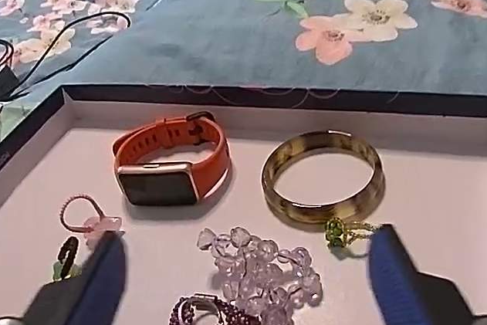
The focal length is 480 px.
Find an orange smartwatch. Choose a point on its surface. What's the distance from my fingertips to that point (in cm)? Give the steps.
Where the fingertips would meet: pixel (248, 251), depth ≈ 12.9 cm
Orange smartwatch: pixel (150, 184), depth ≈ 24.5 cm
Forward = object depth − fingertip depth = 24.5 − 12.9 = 11.6 cm
Right of the fingertips ≈ -5.1 cm
Down from the fingertips ≈ -0.3 cm
Distance = √(forward² + right² + down²) = √(11.6² + (-5.1)² + (-0.3)²) = 12.7 cm
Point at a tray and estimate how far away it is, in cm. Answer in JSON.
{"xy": [445, 148], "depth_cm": 24.0}
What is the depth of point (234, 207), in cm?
24.3
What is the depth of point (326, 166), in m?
0.252
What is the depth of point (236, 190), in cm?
25.3
